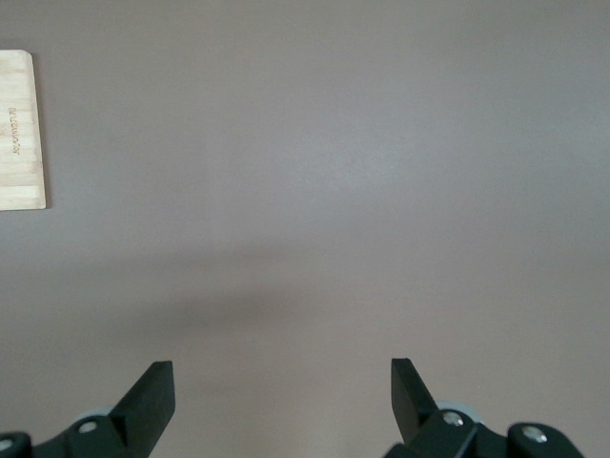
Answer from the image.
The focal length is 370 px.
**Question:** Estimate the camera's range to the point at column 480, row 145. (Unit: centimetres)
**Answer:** 59.4

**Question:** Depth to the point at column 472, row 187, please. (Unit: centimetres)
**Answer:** 59.9

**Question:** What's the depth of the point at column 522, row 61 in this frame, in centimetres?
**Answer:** 58.4

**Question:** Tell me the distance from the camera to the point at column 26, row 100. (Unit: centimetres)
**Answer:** 55.9

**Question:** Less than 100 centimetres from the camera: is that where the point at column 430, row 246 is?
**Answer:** Yes

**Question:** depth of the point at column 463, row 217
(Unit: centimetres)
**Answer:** 60.3

